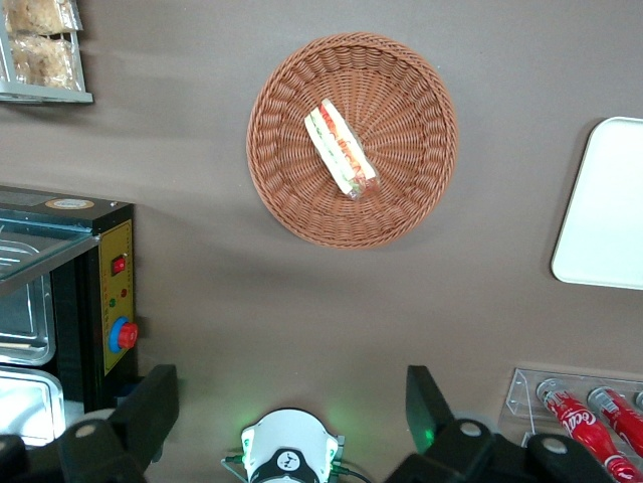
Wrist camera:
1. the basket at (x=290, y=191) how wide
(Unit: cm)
About 29.3 cm, judging by the image.
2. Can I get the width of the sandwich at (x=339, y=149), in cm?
Just about 5.1 cm.
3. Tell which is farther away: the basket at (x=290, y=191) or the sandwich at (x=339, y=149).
I'd go with the basket.
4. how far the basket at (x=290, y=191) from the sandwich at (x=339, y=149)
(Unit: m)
Approximately 0.126 m.
